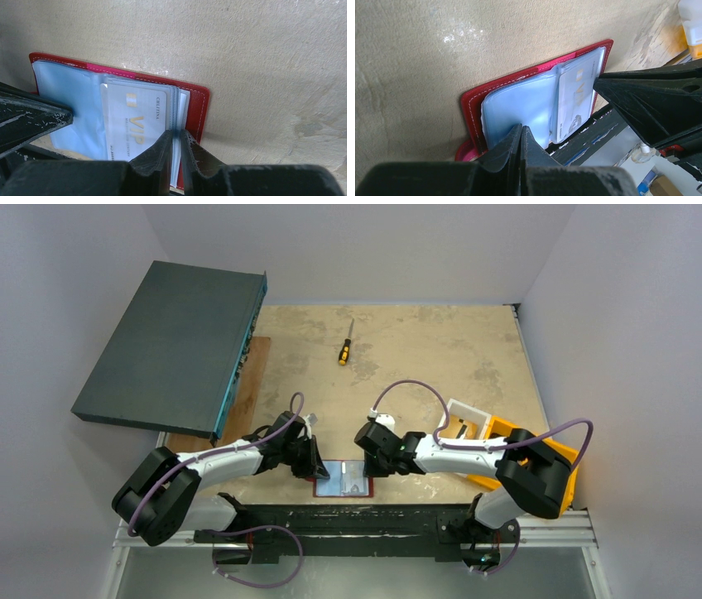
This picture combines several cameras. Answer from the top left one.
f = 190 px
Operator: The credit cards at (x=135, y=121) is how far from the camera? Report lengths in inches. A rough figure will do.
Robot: Maybe 6 inches.
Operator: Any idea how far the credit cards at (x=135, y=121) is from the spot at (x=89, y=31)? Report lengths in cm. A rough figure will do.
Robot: It comes to 8 centimeters.
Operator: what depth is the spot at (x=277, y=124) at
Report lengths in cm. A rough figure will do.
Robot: The spot at (x=277, y=124) sits about 13 centimeters away.
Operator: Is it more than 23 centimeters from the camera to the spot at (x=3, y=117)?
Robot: No.
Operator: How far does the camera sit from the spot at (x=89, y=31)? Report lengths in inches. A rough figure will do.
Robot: It's 6 inches away.
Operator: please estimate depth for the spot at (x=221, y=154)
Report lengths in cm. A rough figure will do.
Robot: About 16 centimeters.
